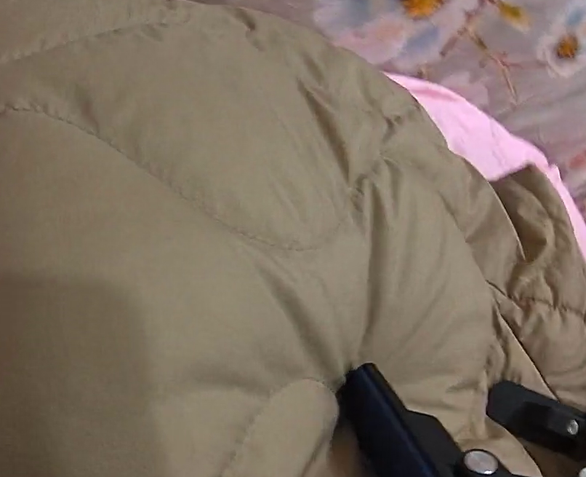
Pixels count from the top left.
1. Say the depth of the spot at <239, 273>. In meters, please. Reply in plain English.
The camera is separated from the spot at <239, 273> by 0.091 m.
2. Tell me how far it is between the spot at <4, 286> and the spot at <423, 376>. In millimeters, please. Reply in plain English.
The vector from the spot at <4, 286> to the spot at <423, 376> has a length of 118 mm.
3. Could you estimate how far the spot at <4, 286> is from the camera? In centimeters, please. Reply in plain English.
The spot at <4, 286> has a depth from the camera of 6.4 cm.
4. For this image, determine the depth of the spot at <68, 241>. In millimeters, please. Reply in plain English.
Seen from the camera, the spot at <68, 241> lies at a depth of 71 mm.
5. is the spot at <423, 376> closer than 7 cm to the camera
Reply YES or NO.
NO
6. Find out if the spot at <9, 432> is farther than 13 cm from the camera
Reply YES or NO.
NO
